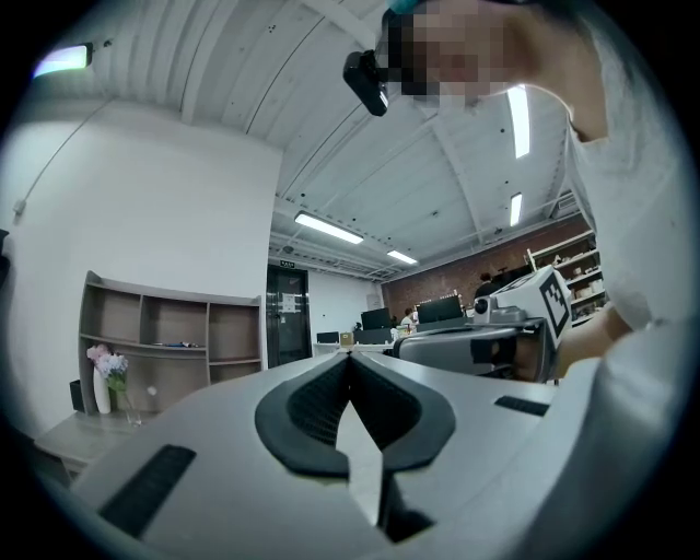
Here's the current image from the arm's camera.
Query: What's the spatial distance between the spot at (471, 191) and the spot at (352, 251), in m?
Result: My estimate is 2.701m.
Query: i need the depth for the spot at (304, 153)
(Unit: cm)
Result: It's about 153.0cm away.
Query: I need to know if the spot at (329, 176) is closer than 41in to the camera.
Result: No
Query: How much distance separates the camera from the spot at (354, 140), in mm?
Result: Looks like 1445mm.
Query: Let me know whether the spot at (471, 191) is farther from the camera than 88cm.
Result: Yes
